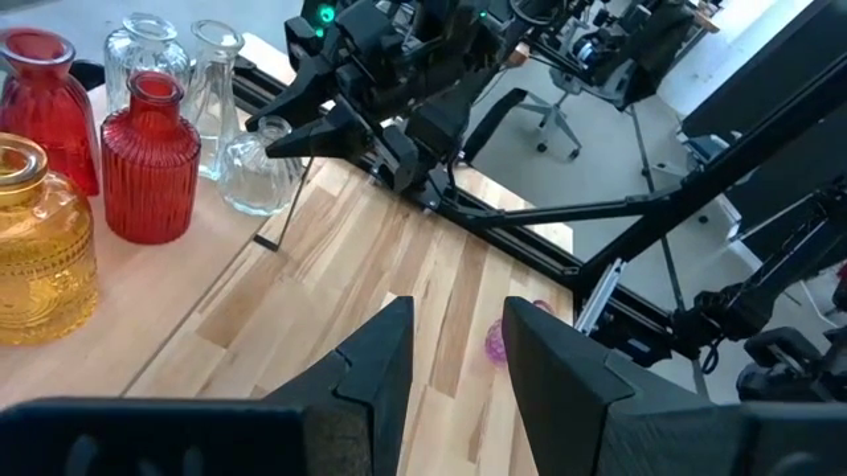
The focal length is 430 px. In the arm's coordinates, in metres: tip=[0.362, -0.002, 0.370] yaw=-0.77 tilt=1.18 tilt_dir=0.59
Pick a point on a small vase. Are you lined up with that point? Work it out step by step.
Small vase: at (260, 179)
Where the gripper would land if it went straight down: below the picture
Offset right in the picture ~ -0.082 m
Offset up in the picture ~ 0.245 m
Picture right, in the arm's axes = (cos(yaw), sin(yaw)) = (cos(-0.77), sin(-0.77)) = (0.718, -0.696)
Picture up, in the arm's axes = (-sin(yaw), cos(yaw)) = (0.696, 0.718)
Move = offset right * picture right + offset up * picture up = -0.082 * (0.718, -0.696) + 0.245 * (0.696, 0.718) = (0.112, 0.233) m
Target = tip + move = (0.362, -0.002) + (0.112, 0.233) = (0.474, 0.231) m
Distance to move = sqrt(0.112**2 + 0.233**2) = 0.259 m
Lined up (within 0.02 m)? 0.259 >= 0.02, so no
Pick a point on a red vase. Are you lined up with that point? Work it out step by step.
Red vase: at (151, 139)
Where the gripper would land if it went straight down: below the picture
Offset right in the picture ~ -0.145 m
Offset up in the picture ~ 0.180 m
Picture right, in the arm's axes = (cos(yaw), sin(yaw)) = (cos(-0.77), sin(-0.77)) = (0.718, -0.696)
Picture up, in the arm's axes = (-sin(yaw), cos(yaw)) = (0.696, 0.718)
Move = offset right * picture right + offset up * picture up = -0.145 * (0.718, -0.696) + 0.180 * (0.696, 0.718) = (0.021, 0.230) m
Target = tip + move = (0.362, -0.002) + (0.021, 0.230) = (0.383, 0.228) m
Distance to move = sqrt(0.021**2 + 0.230**2) = 0.231 m
Lined up (within 0.02 m)? 0.231 >= 0.02, so no
